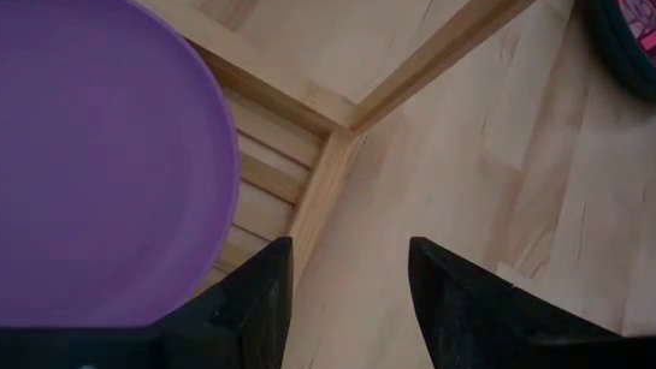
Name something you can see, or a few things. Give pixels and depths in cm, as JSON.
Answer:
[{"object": "purple plate", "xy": [66, 152], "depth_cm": 19.4}]

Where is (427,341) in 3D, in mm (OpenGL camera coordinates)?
(24, -38, -93)

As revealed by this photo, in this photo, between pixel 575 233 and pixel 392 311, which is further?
pixel 575 233

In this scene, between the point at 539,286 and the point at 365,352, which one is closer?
the point at 365,352

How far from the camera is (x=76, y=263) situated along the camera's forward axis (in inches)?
7.29

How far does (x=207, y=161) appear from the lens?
20.7cm

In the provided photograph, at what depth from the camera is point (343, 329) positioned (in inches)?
9.64

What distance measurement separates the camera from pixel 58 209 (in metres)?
0.188

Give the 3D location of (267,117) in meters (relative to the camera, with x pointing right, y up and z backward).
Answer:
(-0.039, 0.043, -0.250)

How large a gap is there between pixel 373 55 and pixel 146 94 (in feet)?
0.557

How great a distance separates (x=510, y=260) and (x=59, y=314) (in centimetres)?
29.7

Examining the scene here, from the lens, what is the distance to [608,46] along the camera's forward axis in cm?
38.5

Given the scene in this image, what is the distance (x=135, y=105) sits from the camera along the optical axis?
207mm

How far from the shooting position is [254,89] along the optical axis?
0.788 feet

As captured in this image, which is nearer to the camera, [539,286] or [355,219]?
[355,219]

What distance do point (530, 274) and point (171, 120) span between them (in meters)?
0.286

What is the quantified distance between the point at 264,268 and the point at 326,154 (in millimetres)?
169

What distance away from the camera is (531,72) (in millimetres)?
363
